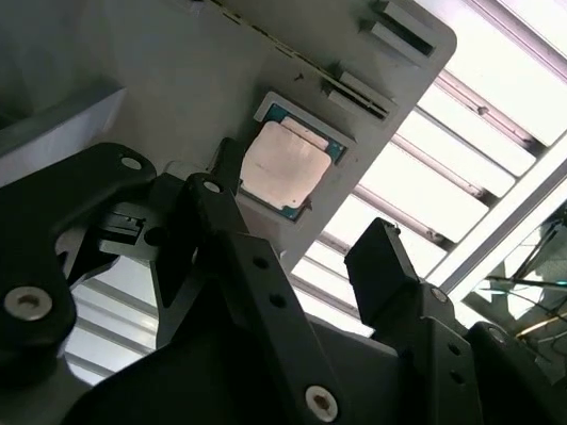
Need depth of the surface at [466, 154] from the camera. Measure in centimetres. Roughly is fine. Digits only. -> 26
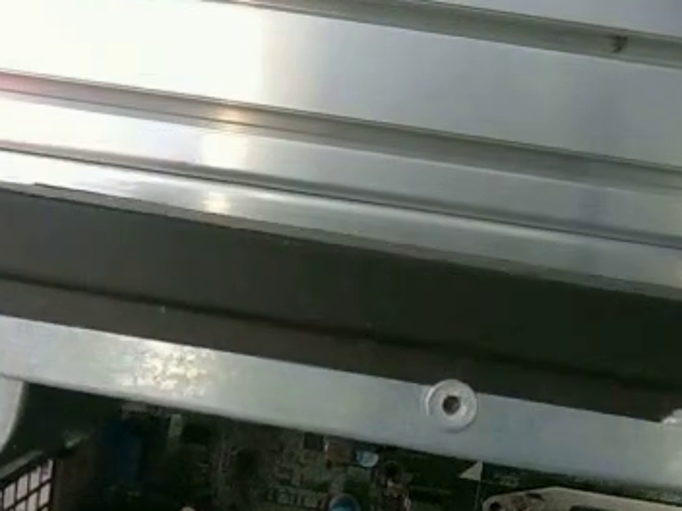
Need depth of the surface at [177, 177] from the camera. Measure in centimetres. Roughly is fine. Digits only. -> 25
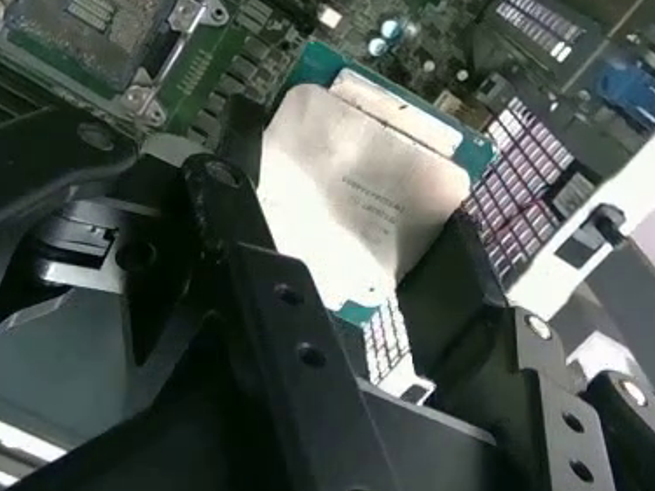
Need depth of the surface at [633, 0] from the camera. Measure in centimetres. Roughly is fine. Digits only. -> 20
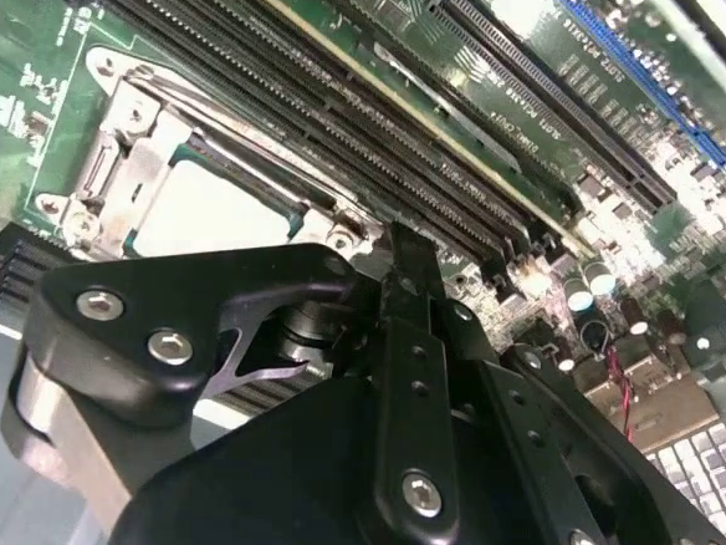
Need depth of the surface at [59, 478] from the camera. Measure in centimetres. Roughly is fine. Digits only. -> 8
